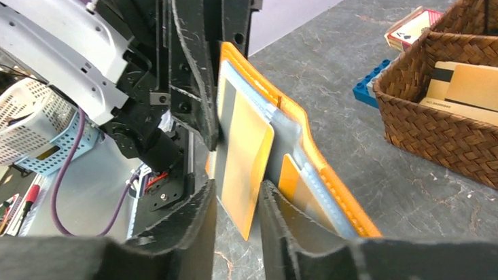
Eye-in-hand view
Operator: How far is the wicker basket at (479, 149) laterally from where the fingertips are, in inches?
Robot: 7.6 in right.
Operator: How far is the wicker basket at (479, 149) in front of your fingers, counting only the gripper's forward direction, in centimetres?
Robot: Around 6.7 cm.
